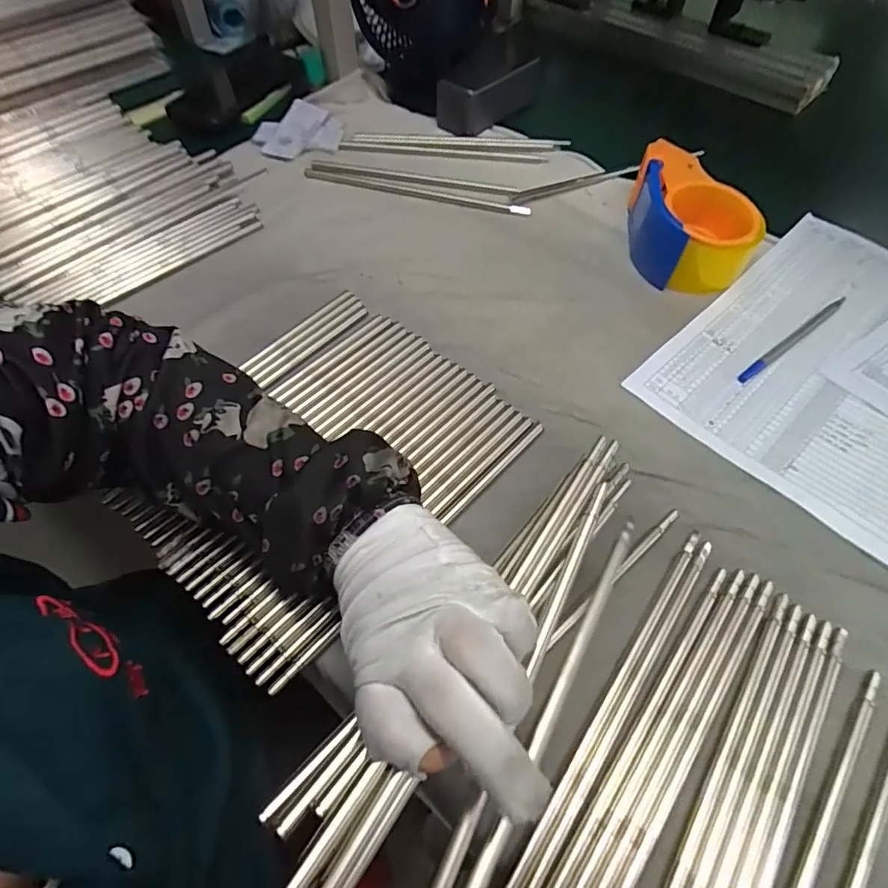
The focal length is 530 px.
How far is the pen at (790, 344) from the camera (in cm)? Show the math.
Edges: (738, 382), (845, 298)
True size across the line of sight ≈ 10.8 cm
Apparent size = sqrt((845 - 738)^2 + (382 - 298)^2) = 136 px
Distance from the camera = focal length * true size / apparent size = 530 * 10.8 / 136 = 42.1 cm
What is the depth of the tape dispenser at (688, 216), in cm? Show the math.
Edges: (661, 138), (661, 290)
True size across the line of sight ≈ 13.5 cm
Apparent size = 290 - 138 = 152 px
Distance from the camera = focal length * true size / apparent size = 530 * 13.5 / 152 = 47.1 cm
